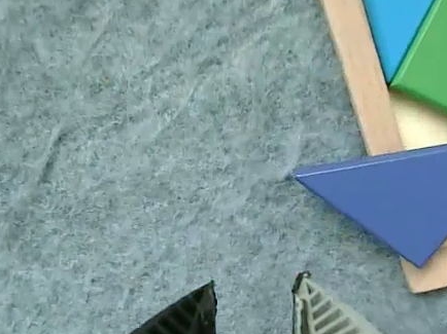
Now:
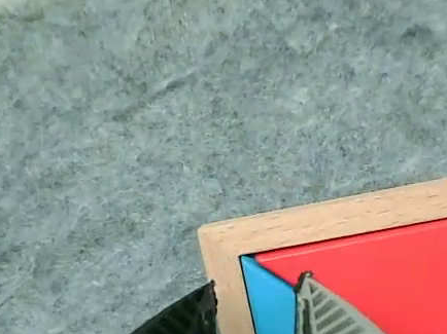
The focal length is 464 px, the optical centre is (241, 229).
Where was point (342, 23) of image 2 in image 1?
out of view
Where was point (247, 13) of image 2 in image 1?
out of view
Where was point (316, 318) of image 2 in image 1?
on the gripper
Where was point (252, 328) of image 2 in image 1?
out of view
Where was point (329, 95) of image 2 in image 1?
out of view
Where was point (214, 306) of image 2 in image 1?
on the gripper
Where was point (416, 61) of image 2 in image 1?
out of view
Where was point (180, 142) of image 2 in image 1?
out of view
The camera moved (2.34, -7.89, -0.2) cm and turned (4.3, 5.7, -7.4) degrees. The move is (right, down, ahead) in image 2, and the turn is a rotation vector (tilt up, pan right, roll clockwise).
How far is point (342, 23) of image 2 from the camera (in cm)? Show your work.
In image 1: out of view, so can't triangulate
Estimated depth ≈ 12.6 cm
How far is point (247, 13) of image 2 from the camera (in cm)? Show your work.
In image 1: out of view, so can't triangulate
Estimated depth ≈ 12.7 cm
